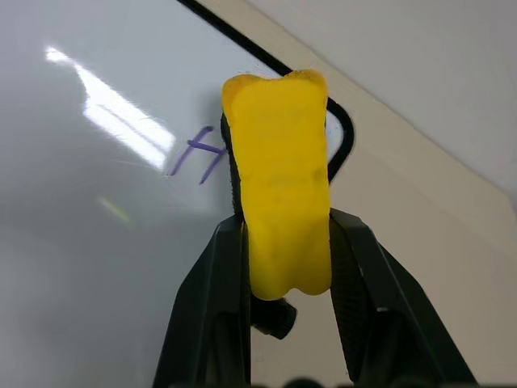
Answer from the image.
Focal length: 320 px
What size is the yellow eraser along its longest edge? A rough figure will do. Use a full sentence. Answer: The maximum extent of the yellow eraser is roughly 7 centimetres.
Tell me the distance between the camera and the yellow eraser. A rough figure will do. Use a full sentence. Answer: Relative to the camera, the yellow eraser sits at a depth of 9 centimetres.
